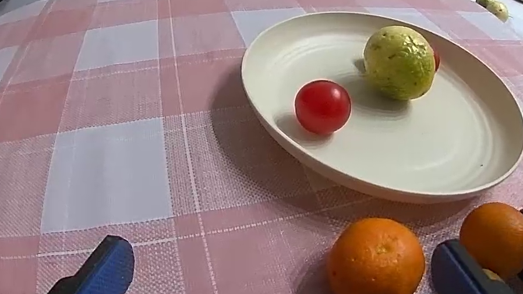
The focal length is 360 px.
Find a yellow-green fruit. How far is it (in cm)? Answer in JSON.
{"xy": [396, 55], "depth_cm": 25.1}
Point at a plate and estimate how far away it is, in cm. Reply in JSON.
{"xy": [455, 142], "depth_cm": 25.1}
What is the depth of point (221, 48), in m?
0.33
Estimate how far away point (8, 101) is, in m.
0.25
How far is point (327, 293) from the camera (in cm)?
16.6
